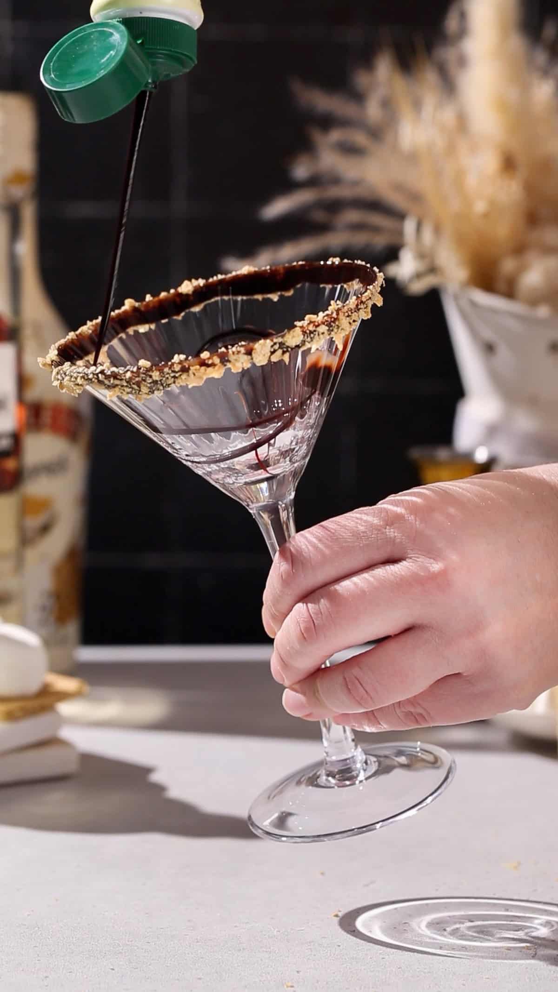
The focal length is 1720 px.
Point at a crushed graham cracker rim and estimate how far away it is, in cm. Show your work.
Position in the image: (220, 359)
Edge pixels: (44, 368), (381, 285)
Span in the image = sqrt((381 - 44)^2 + (368 - 285)^2) = 347 px
Real span: about 10.6 cm
Distance from the camera = focal length * real span / span in the image = 1720 * 10.6 / 347 = 52.5 cm
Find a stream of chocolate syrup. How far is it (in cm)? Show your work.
Position in the image: (123, 212)
Edge pixels: (95, 363), (145, 89)
Span in the image = sqrt((145 - 95)^2 + (363 - 89)^2) = 279 px
Real span: about 8.4 cm
Distance from the camera = focal length * real span / span in the image = 1720 * 8.4 / 279 = 51.8 cm
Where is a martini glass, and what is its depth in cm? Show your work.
Position in the image: (255, 453)
Edge pixels: (204, 282), (367, 830)
Span in the image = sqrt((367 - 204)^2 + (830 - 282)^2) = 572 px
Real span: about 18.5 cm
Distance from the camera = focal length * real span / span in the image = 1720 * 18.5 / 572 = 55.6 cm
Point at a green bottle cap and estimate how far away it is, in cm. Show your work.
Position in the image: (94, 72)
Edge pixels: (50, 98), (140, 47)
Span in the image = sqrt((140 - 50)^2 + (98 - 47)^2) = 103 px
Real span: about 3.0 cm
Distance from the camera = focal length * real span / span in the image = 1720 * 3.0 / 103 = 50.1 cm
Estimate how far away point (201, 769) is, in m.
0.721
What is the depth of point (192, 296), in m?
0.585
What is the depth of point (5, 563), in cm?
85.6
